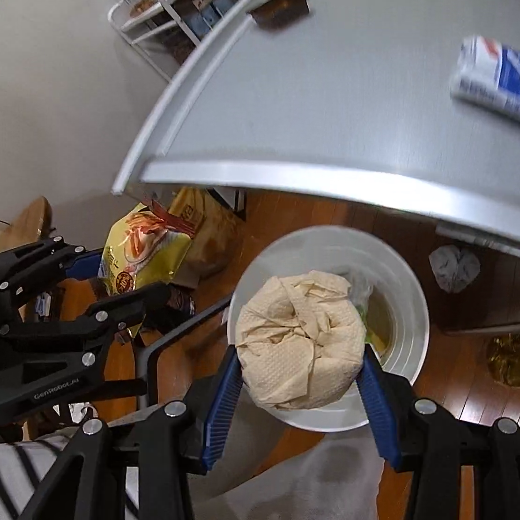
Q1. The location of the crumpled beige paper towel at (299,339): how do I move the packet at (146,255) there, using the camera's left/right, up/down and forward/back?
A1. Right: 3 inches, down: 1 inch, back: 2 inches.

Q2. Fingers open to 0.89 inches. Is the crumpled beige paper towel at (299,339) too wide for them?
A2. Yep.

